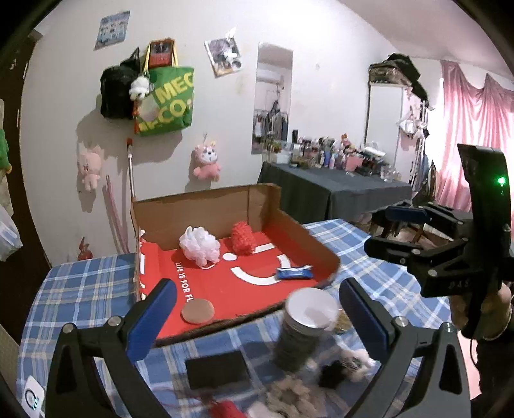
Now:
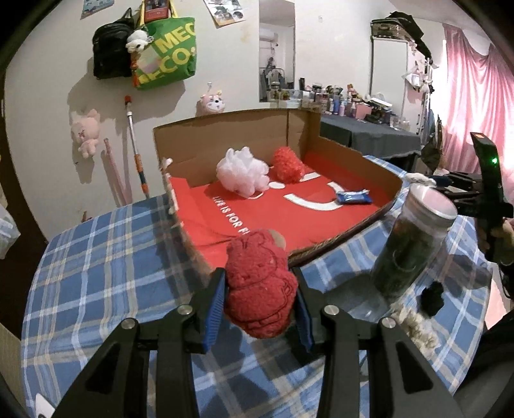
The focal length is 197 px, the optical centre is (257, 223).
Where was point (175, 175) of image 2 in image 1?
[149, 240]
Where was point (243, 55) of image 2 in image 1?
[239, 107]
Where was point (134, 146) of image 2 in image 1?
[131, 187]
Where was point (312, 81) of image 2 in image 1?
[306, 133]
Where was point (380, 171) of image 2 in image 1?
[321, 250]
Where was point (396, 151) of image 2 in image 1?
[382, 204]
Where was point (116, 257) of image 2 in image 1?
[100, 298]
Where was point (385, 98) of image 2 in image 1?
[378, 147]
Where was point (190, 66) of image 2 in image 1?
[186, 118]
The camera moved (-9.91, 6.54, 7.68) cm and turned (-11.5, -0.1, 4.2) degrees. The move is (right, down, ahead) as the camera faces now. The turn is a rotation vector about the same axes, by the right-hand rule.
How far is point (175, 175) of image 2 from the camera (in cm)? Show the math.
Same point in image 1: (149, 240)
Lens distortion: too large to triangulate
Estimated depth ≈ 34.1 cm
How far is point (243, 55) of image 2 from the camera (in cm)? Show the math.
Same point in image 1: (239, 107)
Lens distortion: too large to triangulate
Estimated depth ≈ 89.3 cm
